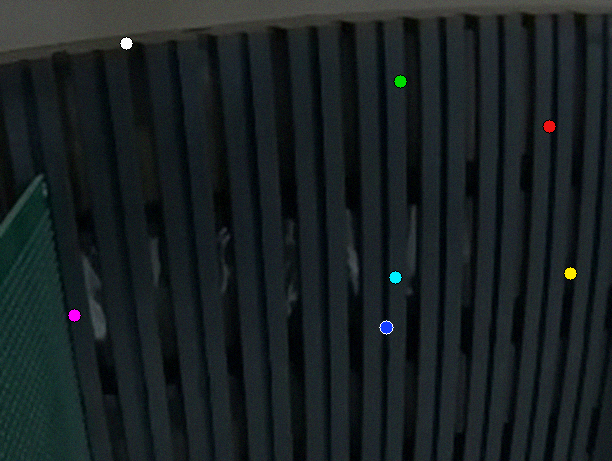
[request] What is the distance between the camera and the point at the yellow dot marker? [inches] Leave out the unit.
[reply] 9.1
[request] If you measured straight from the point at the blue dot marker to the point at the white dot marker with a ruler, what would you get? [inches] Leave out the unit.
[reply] 3.8
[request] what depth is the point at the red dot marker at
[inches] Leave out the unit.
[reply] 8.4
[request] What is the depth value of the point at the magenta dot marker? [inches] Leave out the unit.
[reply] 7.6
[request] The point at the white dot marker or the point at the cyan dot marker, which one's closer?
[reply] point at the white dot marker
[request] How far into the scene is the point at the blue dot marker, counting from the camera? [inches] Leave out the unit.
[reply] 8.6
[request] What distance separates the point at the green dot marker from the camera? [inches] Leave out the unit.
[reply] 7.8
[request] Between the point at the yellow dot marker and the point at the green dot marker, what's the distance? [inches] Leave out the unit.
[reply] 3.0
